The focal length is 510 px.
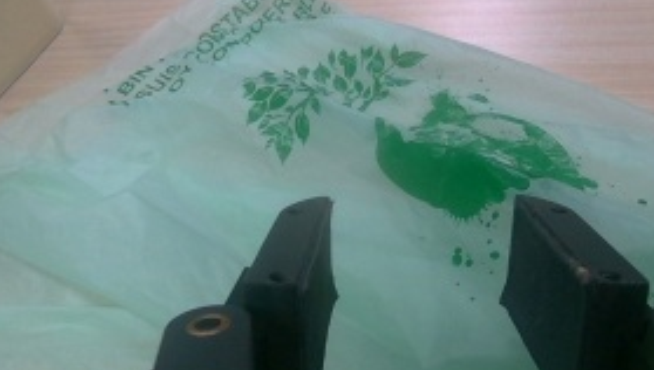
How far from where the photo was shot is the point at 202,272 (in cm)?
16.9

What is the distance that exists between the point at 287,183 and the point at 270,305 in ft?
0.33

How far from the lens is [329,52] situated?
0.725 feet

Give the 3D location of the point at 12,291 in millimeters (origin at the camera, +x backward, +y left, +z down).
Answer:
(-183, 107, 37)

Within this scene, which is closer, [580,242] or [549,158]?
[580,242]

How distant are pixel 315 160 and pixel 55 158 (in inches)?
4.48

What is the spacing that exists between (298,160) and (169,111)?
7.4 cm

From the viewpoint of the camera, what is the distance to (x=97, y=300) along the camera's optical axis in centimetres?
17.2

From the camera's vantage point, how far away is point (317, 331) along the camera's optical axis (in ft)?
0.27

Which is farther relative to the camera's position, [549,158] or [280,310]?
[549,158]

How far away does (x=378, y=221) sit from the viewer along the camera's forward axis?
0.15 m

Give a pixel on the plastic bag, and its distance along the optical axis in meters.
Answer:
(430, 153), 0.150 meters

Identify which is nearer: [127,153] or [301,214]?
[301,214]

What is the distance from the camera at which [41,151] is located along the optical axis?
8.75 inches

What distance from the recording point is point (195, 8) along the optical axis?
291 mm

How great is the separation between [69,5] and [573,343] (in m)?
0.35

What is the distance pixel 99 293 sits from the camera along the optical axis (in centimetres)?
17.3

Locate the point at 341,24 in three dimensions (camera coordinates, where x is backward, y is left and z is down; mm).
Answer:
(-232, -7, -72)
